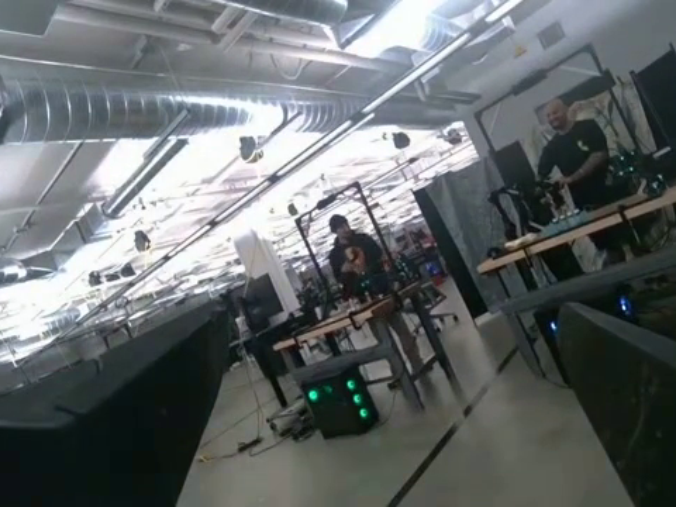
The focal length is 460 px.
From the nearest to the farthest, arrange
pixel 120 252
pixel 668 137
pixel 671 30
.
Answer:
1. pixel 668 137
2. pixel 671 30
3. pixel 120 252

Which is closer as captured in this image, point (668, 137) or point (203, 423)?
point (203, 423)

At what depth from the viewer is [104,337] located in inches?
184.08

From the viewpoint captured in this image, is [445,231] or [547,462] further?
[445,231]

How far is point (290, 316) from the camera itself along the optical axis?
3948mm

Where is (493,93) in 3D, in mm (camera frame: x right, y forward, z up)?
(1571, 4535, 1612)

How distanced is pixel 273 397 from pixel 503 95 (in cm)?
380.9

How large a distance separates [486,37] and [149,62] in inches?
123.22

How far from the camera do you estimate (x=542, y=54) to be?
425.3 cm

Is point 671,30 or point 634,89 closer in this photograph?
point 634,89

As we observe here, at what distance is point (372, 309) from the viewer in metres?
3.20

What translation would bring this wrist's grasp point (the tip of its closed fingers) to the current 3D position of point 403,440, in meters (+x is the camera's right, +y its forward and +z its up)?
(0.387, 2.665, -1.125)

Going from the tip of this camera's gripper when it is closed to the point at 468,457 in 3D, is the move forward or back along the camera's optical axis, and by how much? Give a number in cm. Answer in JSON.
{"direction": "forward", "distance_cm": 214.3}

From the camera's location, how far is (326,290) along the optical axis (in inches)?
144.95

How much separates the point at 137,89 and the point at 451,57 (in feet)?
9.53

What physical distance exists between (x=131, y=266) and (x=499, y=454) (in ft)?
13.15

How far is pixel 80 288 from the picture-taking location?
4705mm

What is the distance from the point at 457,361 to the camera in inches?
148.23

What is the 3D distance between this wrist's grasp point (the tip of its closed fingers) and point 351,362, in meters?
3.44

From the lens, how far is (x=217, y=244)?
16.146 ft

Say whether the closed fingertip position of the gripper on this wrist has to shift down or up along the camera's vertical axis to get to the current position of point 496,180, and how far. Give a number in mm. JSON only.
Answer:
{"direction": "up", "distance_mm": 549}

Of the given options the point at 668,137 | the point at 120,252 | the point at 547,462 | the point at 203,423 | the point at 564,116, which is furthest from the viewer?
the point at 120,252

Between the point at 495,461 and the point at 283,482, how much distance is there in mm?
1451

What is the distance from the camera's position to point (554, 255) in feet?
9.15

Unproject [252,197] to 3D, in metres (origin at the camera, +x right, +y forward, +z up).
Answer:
(-0.893, 4.871, 0.585)

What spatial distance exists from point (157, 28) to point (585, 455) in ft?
10.36

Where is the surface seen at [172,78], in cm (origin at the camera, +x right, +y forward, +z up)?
(-117.4, 329.7, 124.7)
